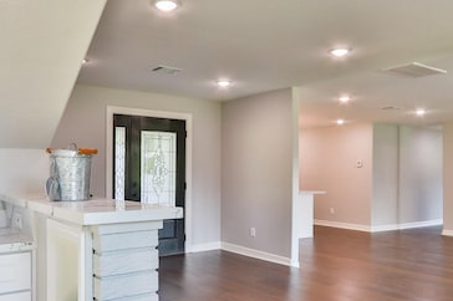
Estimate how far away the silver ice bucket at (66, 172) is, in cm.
200.2
